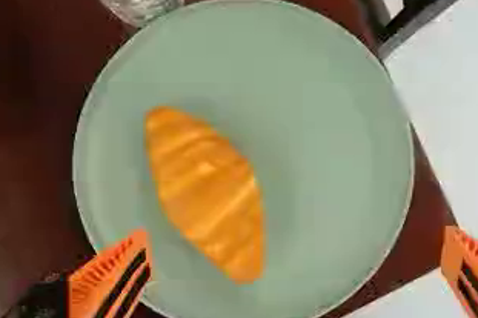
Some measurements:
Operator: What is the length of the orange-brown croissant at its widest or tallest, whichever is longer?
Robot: 0.120m
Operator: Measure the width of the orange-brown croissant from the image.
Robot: 0.068m
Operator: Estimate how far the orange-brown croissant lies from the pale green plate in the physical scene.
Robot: 0.119m
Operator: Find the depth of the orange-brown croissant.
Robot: 0.250m
